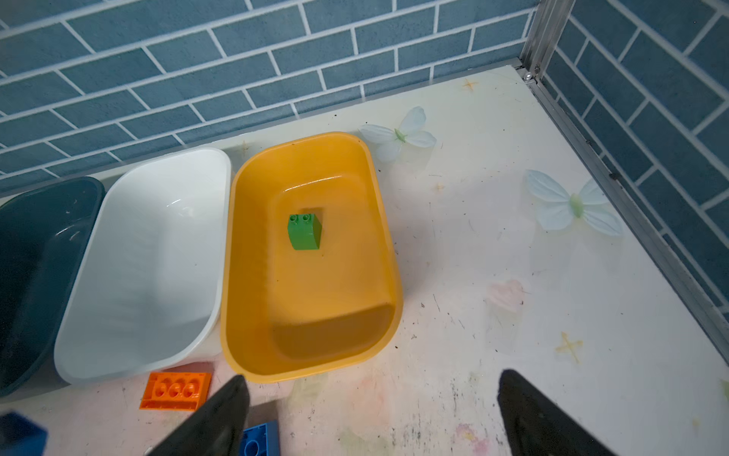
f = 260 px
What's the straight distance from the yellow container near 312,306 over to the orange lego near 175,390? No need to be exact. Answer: That's roughly 16 centimetres.
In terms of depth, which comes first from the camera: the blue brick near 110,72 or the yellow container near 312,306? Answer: The yellow container.
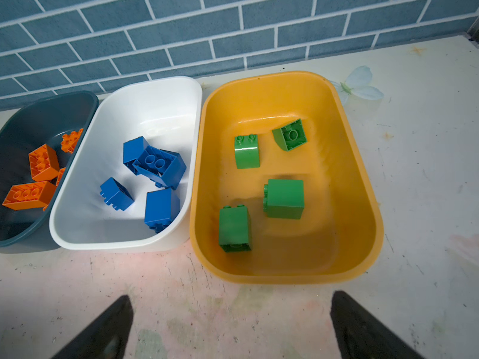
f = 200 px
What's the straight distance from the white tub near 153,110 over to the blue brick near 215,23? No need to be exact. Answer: That's roughly 19 centimetres.
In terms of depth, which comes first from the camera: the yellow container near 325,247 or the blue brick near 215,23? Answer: The yellow container.
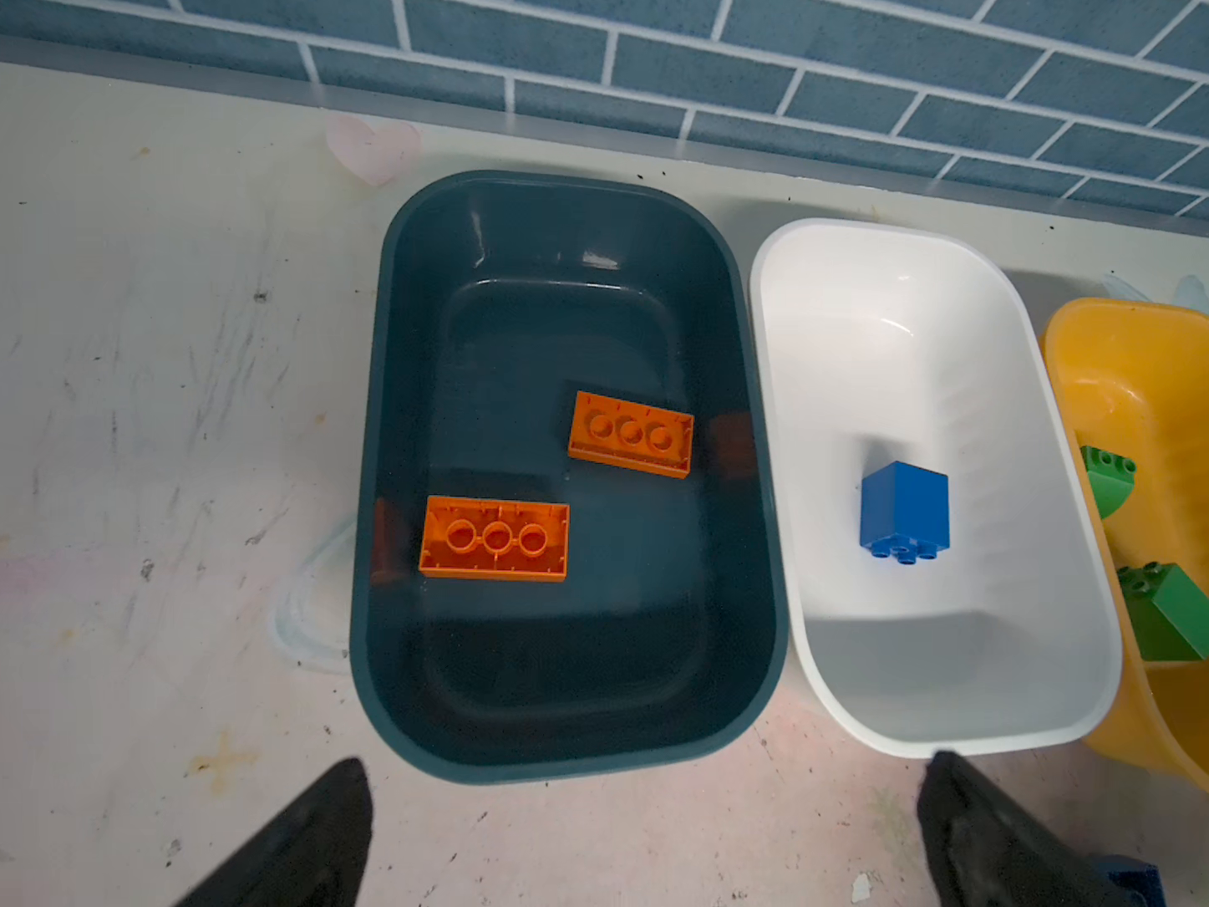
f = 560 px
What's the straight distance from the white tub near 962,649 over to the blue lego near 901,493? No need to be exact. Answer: That's roughly 9 centimetres.
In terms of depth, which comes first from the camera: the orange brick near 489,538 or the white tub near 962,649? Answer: The orange brick.
